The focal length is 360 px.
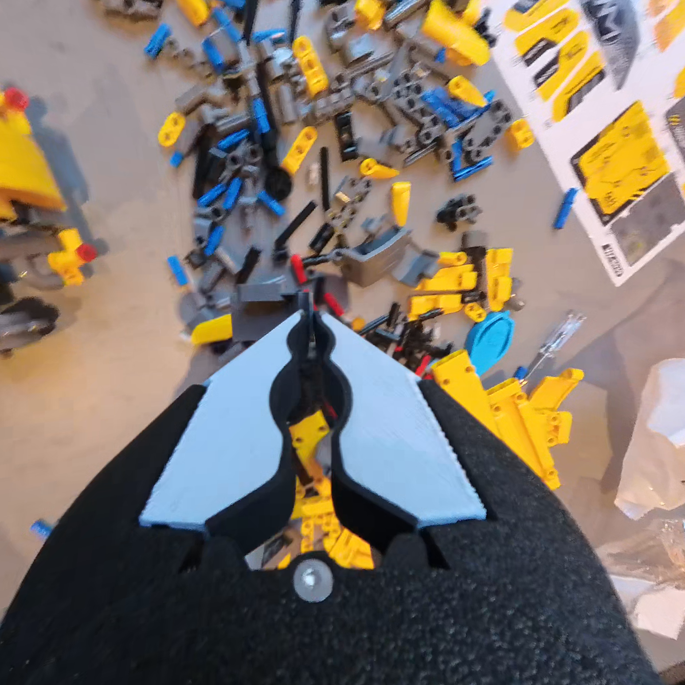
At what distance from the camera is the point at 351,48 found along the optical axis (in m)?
0.182

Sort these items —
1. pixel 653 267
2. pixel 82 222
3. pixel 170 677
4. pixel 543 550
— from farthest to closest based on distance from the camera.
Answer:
pixel 653 267 → pixel 82 222 → pixel 543 550 → pixel 170 677

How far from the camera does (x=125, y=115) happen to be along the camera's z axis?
170 millimetres

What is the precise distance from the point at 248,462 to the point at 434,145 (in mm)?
198

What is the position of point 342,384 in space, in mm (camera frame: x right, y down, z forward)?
(-1, 12, 98)

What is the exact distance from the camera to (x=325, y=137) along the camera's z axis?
0.638 ft

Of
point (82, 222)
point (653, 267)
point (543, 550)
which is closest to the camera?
point (543, 550)

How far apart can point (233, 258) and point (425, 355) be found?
0.131 meters

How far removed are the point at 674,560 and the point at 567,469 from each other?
8.6cm

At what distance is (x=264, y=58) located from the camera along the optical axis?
0.175m

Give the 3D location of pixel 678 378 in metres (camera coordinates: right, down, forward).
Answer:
(0.183, 0.020, 0.212)

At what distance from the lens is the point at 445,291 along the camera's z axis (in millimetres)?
229

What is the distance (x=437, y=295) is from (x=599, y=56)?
160 millimetres

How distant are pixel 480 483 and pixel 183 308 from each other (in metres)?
0.176

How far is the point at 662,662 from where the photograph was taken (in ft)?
1.186

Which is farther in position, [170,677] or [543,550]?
[543,550]

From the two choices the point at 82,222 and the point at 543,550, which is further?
the point at 82,222

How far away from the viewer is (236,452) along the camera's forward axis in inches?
2.91

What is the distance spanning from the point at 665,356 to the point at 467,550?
1.012 feet

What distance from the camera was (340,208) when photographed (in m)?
0.204

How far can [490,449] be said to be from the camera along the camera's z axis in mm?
80

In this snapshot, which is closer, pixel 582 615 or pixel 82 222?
pixel 582 615

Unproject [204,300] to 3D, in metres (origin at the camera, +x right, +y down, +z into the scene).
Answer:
(-0.078, -0.023, 0.192)
